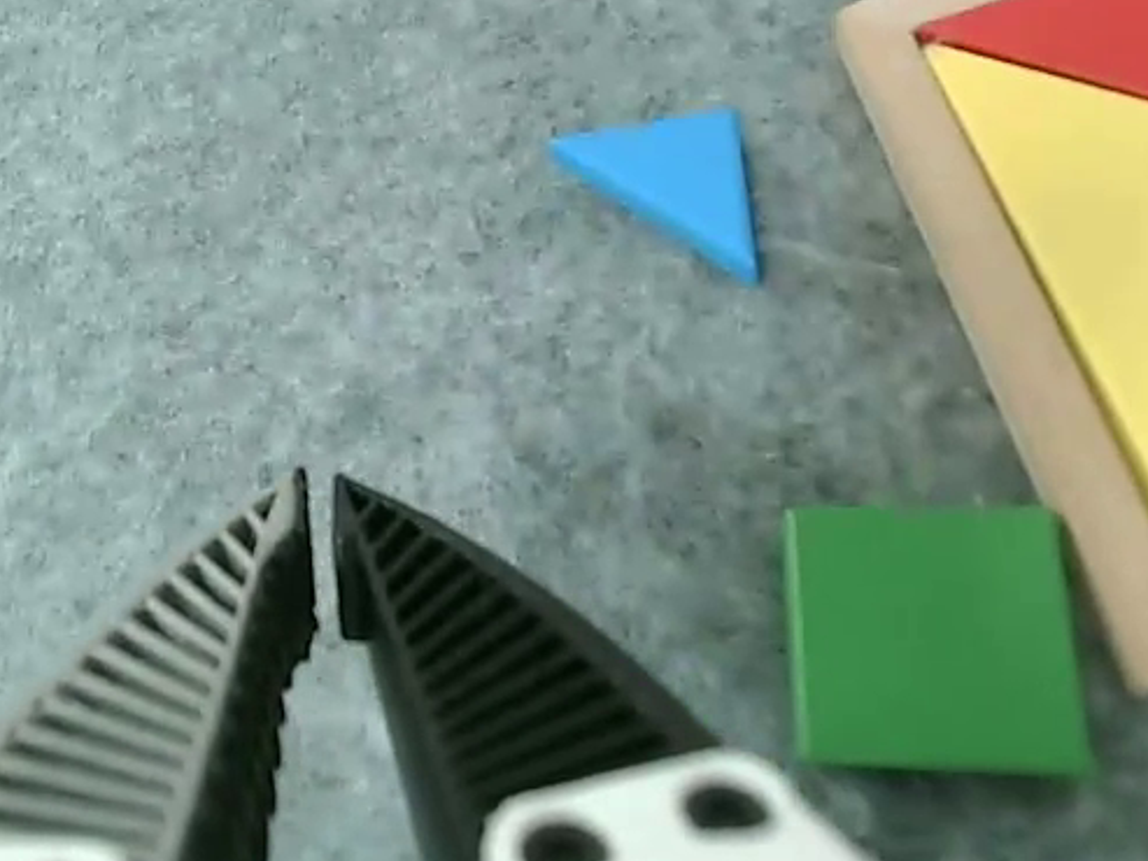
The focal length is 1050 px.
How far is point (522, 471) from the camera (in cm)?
18.5
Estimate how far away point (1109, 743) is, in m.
0.143
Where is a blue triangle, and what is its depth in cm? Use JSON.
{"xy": [678, 182], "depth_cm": 18.7}
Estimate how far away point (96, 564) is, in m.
0.204
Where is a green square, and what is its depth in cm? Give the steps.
Location: (934, 636)
Endpoints: (937, 510), (937, 769)
Size in the image = 769 - 510 = 259 px
Actual size ≈ 3.5 cm
Distance from the camera = focal length · actual size / size in the image = 1050 · 3.5 / 259 = 14.2 cm
